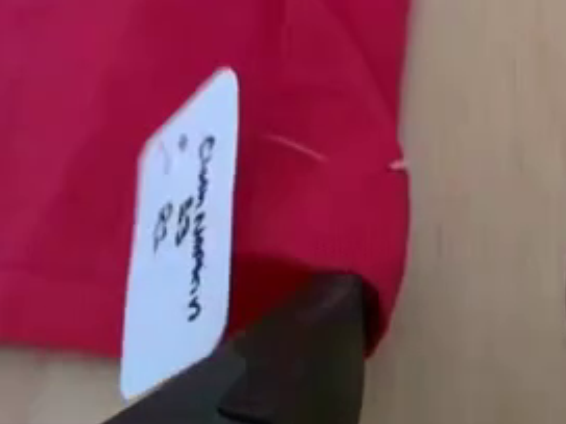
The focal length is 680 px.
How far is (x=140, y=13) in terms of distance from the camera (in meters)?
0.172

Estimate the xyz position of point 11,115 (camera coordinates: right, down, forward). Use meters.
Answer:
(-0.061, -0.022, 0.165)

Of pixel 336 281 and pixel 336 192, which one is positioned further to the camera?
pixel 336 192

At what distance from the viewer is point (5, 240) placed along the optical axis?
15.5 centimetres

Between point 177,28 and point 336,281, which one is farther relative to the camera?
point 177,28

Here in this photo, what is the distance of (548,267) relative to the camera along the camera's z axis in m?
0.146

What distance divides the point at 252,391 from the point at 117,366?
0.088m

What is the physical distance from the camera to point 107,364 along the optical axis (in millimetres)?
147

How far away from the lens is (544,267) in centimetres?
14.6

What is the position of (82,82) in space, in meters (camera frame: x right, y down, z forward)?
(-0.046, -0.031, 0.167)

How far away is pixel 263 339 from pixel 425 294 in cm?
7.8

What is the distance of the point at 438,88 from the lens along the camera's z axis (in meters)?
0.162

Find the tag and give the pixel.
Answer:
(182, 227)

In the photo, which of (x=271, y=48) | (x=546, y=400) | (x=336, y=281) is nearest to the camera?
(x=336, y=281)

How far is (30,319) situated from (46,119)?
0.046 m

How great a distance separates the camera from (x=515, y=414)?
13.6 centimetres

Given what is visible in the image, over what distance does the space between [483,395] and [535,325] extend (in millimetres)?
19

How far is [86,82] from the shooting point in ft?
0.546
